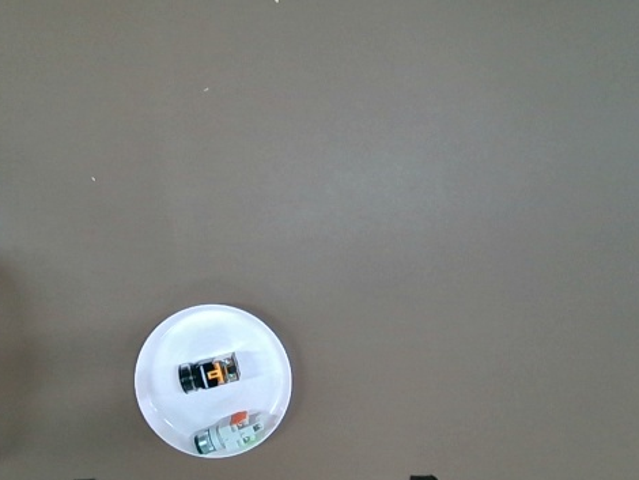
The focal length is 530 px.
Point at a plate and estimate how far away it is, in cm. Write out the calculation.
Pixel: (199, 333)
Edges: (135, 381), (290, 381)
Size in the image = 290 - 135 = 155 px
Actual size ≈ 18.3 cm
Distance from the camera = focal length * actual size / size in the image = 530 * 18.3 / 155 = 62.6 cm
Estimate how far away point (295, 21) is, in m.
0.599
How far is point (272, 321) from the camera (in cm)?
63.0
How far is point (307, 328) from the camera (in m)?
0.631
